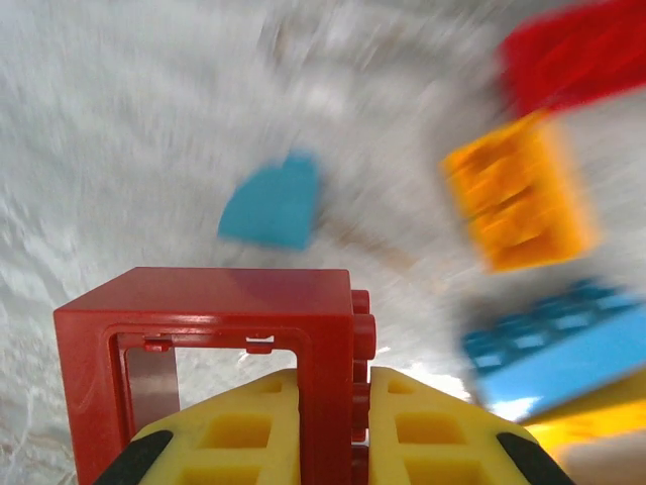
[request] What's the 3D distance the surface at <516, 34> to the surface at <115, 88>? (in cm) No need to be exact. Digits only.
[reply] 16
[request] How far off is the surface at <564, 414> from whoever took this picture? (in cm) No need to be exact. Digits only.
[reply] 14
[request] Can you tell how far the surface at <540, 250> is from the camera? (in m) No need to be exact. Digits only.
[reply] 0.14
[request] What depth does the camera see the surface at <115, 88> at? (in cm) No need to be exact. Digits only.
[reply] 17
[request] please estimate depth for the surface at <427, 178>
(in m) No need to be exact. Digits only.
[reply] 0.16
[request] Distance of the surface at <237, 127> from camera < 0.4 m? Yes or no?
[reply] yes
